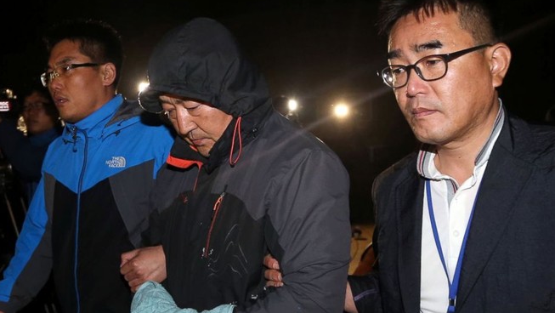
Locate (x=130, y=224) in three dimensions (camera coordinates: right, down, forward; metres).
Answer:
(-0.70, 0.33, 2.13)

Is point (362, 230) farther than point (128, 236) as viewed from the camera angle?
Yes

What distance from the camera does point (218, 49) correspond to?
5.17 feet

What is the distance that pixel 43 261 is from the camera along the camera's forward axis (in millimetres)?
2369

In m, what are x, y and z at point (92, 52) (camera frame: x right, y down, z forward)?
(-1.04, -0.58, 2.50)

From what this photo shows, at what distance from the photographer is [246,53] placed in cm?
169

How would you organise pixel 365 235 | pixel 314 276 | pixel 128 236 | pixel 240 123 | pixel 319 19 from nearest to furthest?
pixel 314 276 < pixel 240 123 < pixel 128 236 < pixel 365 235 < pixel 319 19

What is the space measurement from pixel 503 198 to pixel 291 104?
10984mm

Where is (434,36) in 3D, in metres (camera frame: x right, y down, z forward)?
(0.53, -0.40, 1.50)

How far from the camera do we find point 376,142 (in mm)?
14203

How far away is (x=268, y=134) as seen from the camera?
1597mm

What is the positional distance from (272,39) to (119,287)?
35.5 ft

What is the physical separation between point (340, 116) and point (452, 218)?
12.5 metres

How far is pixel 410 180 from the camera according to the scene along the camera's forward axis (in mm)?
1755

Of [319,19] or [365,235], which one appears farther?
[319,19]

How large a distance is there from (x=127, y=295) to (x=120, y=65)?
1336 mm

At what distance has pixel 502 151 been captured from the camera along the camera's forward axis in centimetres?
147

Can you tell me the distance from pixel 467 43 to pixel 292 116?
5.25 meters

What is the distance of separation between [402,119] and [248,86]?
12061 millimetres

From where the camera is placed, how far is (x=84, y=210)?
215 cm

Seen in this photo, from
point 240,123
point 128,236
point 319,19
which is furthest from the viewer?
point 319,19

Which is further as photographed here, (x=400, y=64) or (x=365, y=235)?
(x=365, y=235)

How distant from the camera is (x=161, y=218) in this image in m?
1.79
